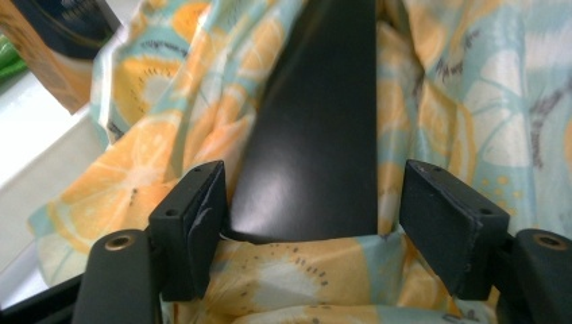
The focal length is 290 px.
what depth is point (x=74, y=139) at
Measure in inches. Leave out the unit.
5.6

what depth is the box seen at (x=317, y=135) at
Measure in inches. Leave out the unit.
4.1

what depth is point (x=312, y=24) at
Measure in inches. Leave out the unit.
5.7

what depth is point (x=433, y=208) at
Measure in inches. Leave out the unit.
3.2

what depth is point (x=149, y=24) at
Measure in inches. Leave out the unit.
6.9

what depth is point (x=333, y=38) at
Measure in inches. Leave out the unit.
5.3

